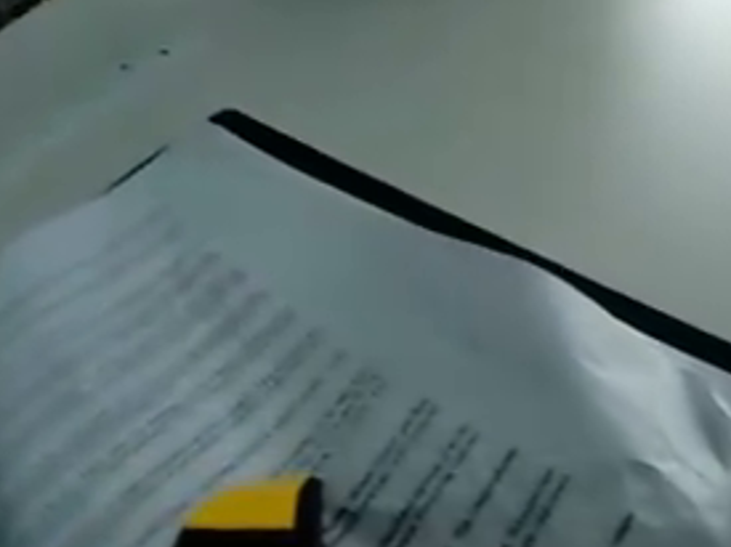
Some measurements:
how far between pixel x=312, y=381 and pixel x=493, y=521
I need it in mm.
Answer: ~63 mm
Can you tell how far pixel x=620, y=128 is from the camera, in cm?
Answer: Its depth is about 21.5 cm.
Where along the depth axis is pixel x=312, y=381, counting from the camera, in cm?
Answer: I'd estimate 15.4 cm.
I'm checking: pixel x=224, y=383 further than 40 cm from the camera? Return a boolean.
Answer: false
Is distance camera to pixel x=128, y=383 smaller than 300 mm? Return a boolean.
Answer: true
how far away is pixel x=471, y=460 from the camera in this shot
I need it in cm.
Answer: I'd estimate 12.6 cm.
